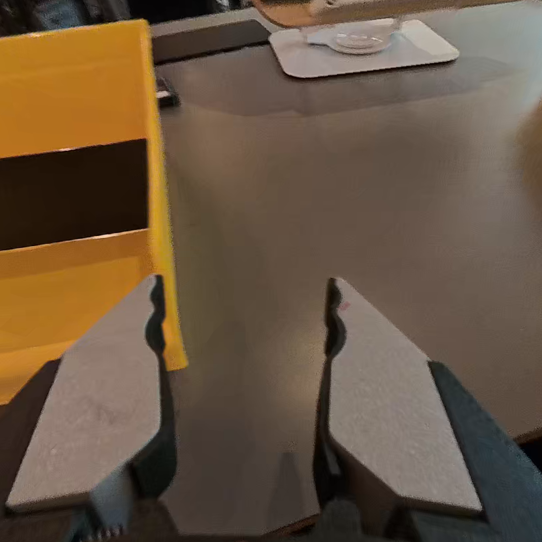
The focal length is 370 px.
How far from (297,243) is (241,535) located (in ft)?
0.663

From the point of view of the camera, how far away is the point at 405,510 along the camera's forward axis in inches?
2.31

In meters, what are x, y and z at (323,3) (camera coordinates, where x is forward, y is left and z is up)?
(0.394, -0.048, 0.253)

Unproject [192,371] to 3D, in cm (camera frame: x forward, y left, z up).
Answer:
(21.9, 5.0, -6.4)

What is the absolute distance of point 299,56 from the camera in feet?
1.771

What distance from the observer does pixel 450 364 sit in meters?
0.223

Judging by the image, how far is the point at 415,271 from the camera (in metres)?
0.274

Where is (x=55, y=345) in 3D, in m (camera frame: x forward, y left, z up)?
(0.164, 0.102, -0.037)

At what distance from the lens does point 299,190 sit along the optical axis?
1.122ft

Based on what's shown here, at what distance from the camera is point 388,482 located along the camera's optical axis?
0.062m

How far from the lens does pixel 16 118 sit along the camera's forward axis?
34.0 centimetres

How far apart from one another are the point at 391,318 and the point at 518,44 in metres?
0.506

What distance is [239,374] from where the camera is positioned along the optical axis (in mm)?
218

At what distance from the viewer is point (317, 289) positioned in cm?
26.3
